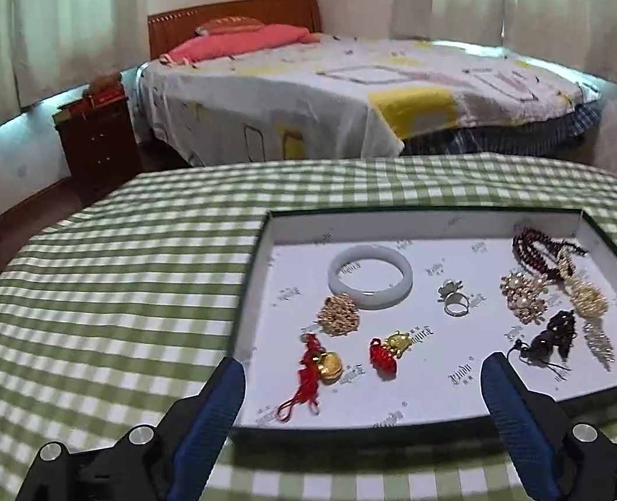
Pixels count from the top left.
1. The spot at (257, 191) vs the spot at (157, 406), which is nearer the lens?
The spot at (157, 406)
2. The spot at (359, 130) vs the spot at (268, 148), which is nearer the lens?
The spot at (359, 130)
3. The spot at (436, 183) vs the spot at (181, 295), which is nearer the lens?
The spot at (181, 295)
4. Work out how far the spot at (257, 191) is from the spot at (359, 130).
24.0 centimetres
